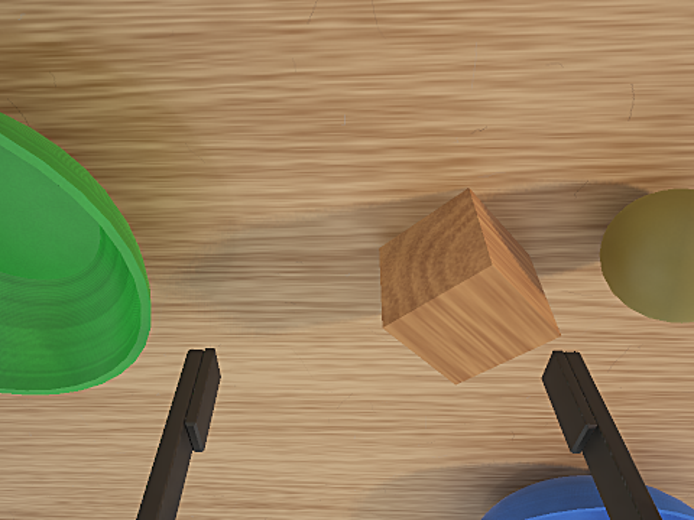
In this image, the depth of the ball located at (681, 256) is roughly 13 centimeters.
distance from the block located at (463, 291) to the spot at (446, 484) is roughly 20 centimeters
Measured from the camera, the block located at (463, 291) is 14 centimeters away.
Between the spot at (356, 321) and the spot at (561, 80), the one more in the foreground is the spot at (561, 80).
The spot at (662, 280) has a depth from the camera of 14 centimeters.
The camera depth at the spot at (116, 223) is 13 centimeters.
As for the spot at (557, 72) and the spot at (446, 484), the farther away is the spot at (446, 484).
